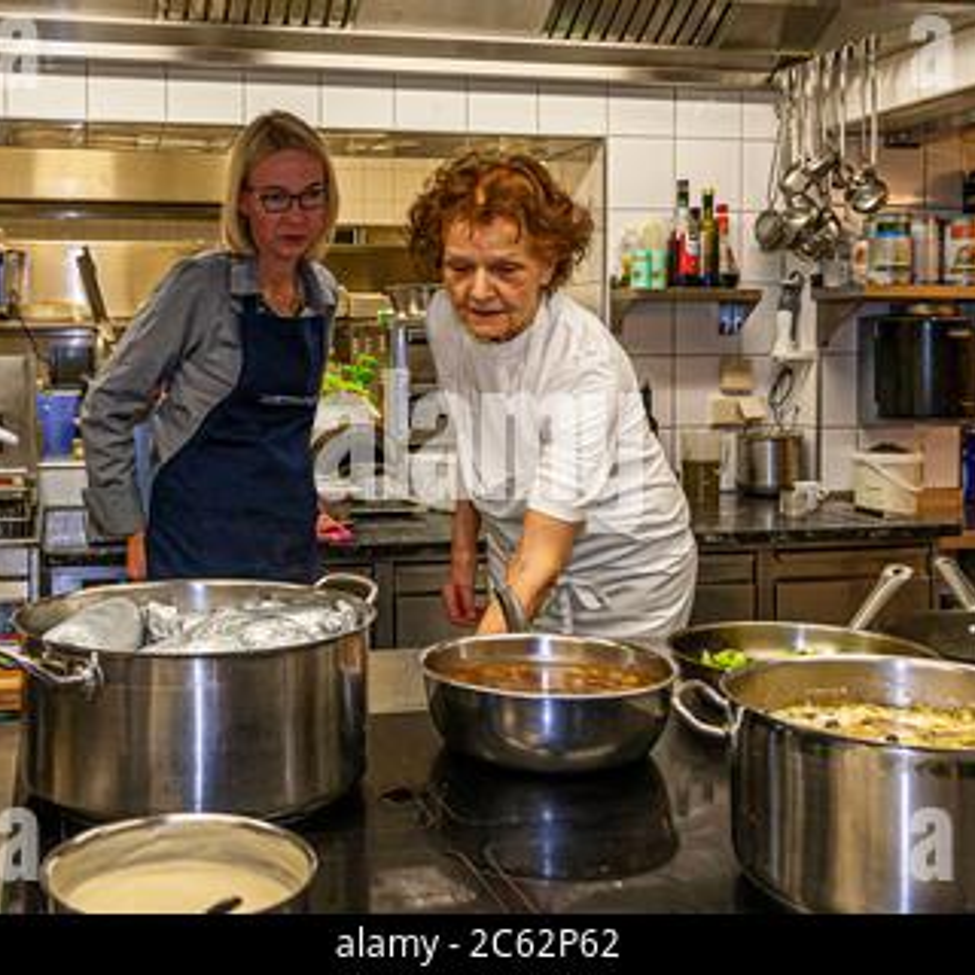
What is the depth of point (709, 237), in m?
3.918
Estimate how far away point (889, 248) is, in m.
3.896
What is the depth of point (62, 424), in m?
3.693
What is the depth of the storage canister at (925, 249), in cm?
396.3
